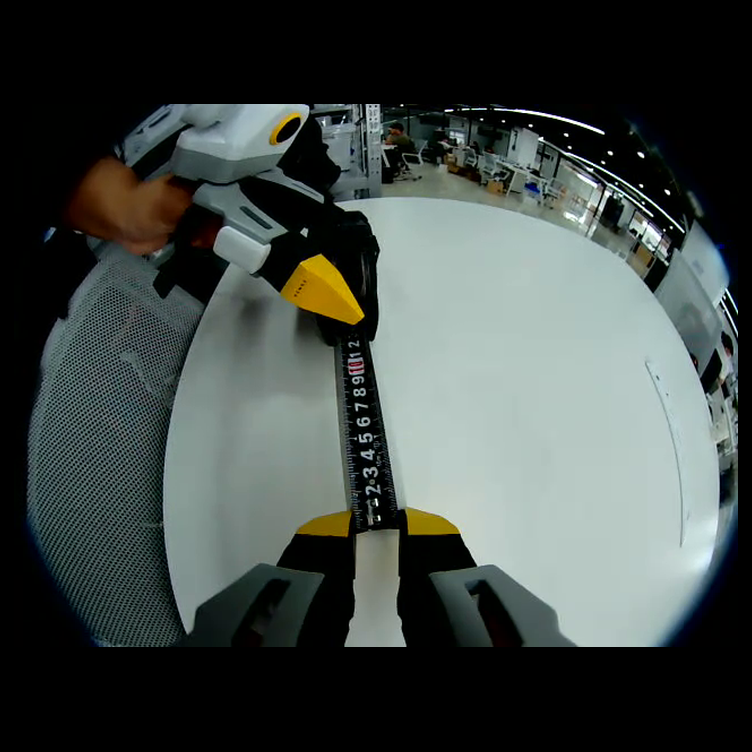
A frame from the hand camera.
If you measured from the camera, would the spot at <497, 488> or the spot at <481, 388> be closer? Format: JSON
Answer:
{"value": "spot at <497, 488>"}
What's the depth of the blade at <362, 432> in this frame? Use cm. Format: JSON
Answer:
{"value_cm": 12.7}
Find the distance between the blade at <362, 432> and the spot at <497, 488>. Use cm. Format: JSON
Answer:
{"value_cm": 9.2}
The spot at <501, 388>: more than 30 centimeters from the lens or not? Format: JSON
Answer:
{"value": false}
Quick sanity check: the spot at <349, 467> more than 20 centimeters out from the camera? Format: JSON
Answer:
{"value": false}
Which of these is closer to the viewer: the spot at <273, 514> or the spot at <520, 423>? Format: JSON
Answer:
{"value": "spot at <273, 514>"}
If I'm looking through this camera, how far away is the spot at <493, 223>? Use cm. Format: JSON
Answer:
{"value_cm": 31.7}
